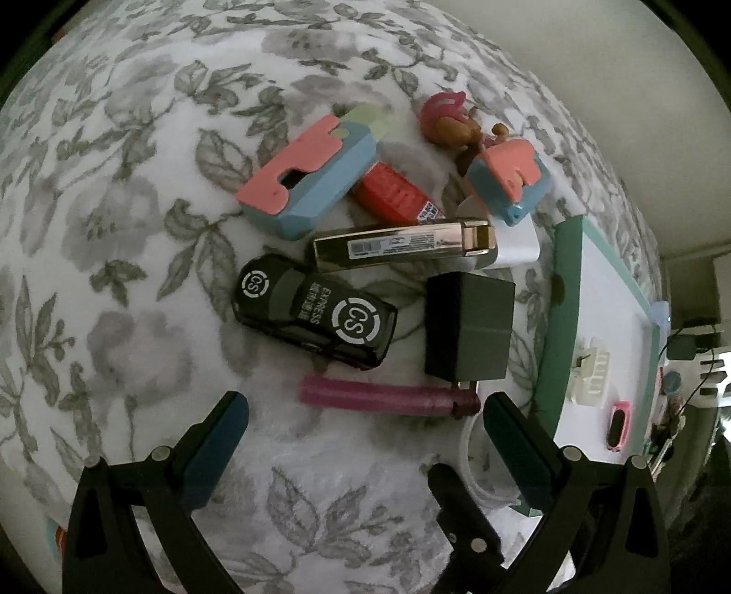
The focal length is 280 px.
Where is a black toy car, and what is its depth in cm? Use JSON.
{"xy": [315, 311], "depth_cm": 10.3}
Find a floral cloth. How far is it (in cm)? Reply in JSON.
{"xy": [136, 192], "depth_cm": 10.3}
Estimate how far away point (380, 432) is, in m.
0.133
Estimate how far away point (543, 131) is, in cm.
21.3
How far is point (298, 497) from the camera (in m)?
0.116
